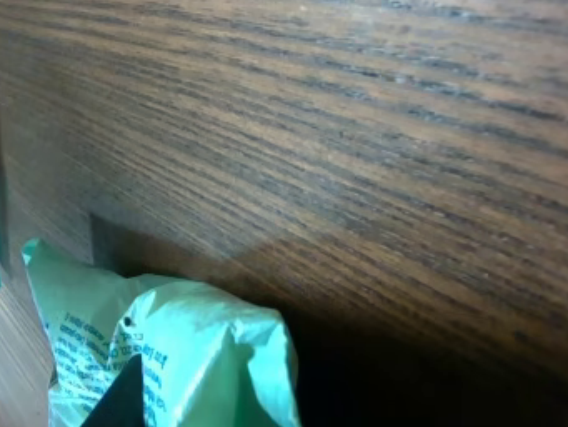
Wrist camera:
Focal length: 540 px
quick check: the spot at (x=518, y=391) or the spot at (x=62, y=35) closer to cam?
The spot at (x=518, y=391).

Depth of the spot at (x=75, y=124) from the viewer?
Approximately 12.9 centimetres.

Which one is closer up, the spot at (x=450, y=411) or the spot at (x=65, y=60)?
The spot at (x=450, y=411).

Tell me how far into the scene the spot at (x=62, y=130) sits, measured from the camera.
Approximately 13.7 centimetres.

I want to know how far the spot at (x=292, y=0) is from the camera.
Approximately 7.1 centimetres.

What is the distance between the spot at (x=292, y=0) and the spot at (x=450, y=411), measured point to point?
Approximately 5.7 centimetres.

The spot at (x=75, y=124) is how far from the spot at (x=65, y=60)?
Approximately 1.6 centimetres.

